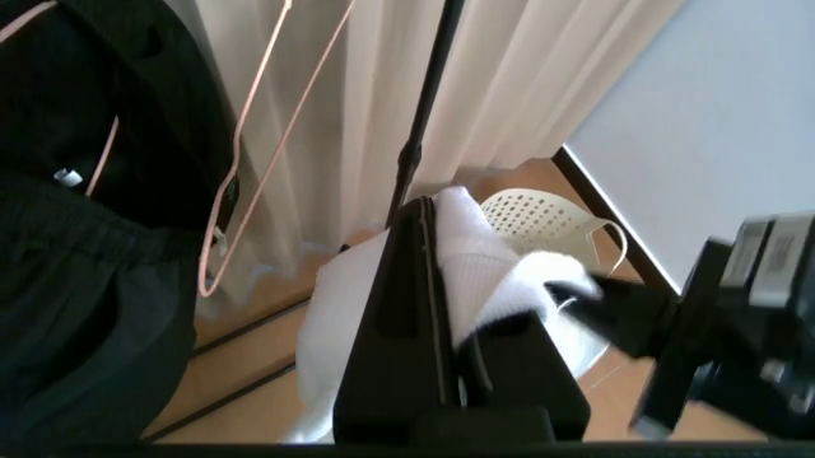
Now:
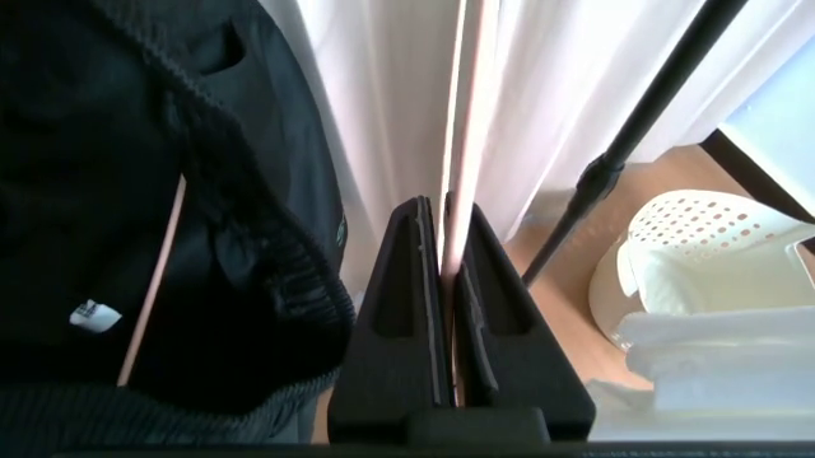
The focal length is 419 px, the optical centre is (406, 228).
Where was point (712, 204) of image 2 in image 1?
[541, 201]
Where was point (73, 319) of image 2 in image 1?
[55, 176]
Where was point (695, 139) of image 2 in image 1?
[547, 154]
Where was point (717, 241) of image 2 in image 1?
[547, 230]
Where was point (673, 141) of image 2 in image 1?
[530, 154]
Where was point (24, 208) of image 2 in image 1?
[35, 113]
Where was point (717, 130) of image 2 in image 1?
[562, 148]
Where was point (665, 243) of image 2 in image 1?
[513, 232]
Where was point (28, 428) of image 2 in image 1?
[53, 200]
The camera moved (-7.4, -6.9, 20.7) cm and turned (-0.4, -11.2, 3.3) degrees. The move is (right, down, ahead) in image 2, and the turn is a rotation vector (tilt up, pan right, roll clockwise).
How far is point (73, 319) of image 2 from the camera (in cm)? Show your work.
Same point in image 1: (55, 176)
Lens distortion: small
With the camera's turn undone = (55, 176) rotated by (0.4, 11.2, -3.3) degrees = (174, 195)
Parallax in y = 195 - 319 = -124 px
Pixels from centre = 195 - 228 = -33 px
Depth = (focal length × move down - pixels from centre × move ahead) / parallax = (419 × (-6.9) - (-33) × 20.7) / (-124) = (-2891.1 - (-683.1)) / (-124) = -2208 / (-124) = 17.8 cm
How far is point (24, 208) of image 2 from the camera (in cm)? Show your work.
Same point in image 1: (35, 113)
Lens distortion: small
With the camera's turn undone = (35, 113) rotated by (0.4, 11.2, -3.3) degrees = (156, 142)
Parallax in x = 156 - 24 = 132 px
Pixels from centre = 156 - 406 = -250 px
Depth = (focal length × move right - pixels from centre × move ahead) / parallax = (419 × (-7.4) - (-250) × 20.7) / 132 = (-3100.6 - (-5175)) / 132 = 2074.4 / 132 = 15.7 cm
